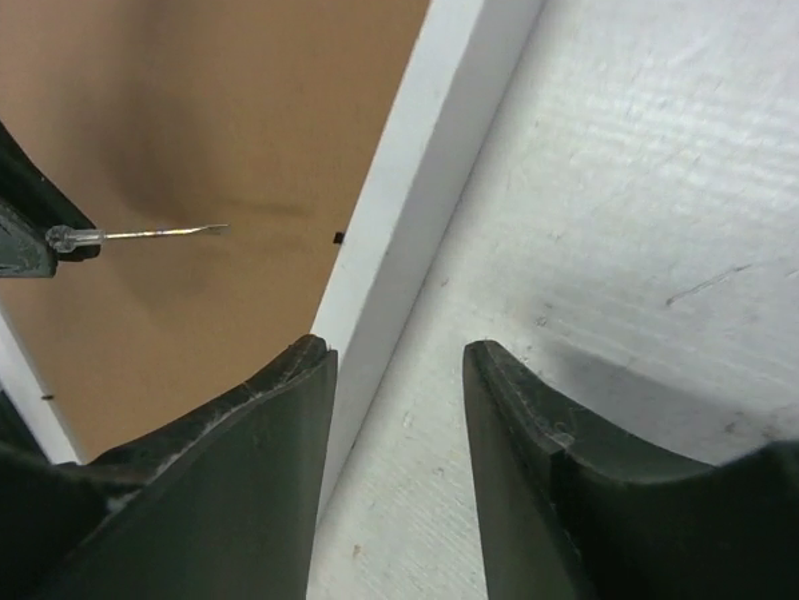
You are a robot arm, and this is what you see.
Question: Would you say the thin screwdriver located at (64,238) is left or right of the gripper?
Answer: left

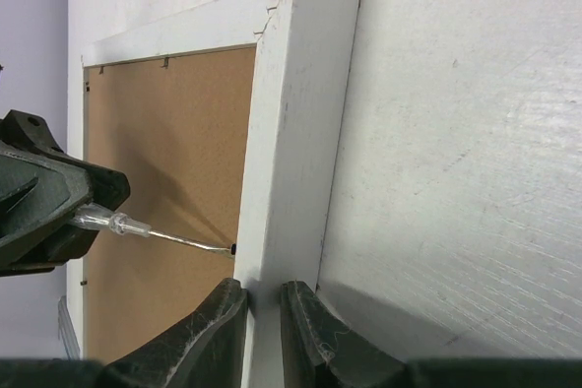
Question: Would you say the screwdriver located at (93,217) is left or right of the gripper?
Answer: left

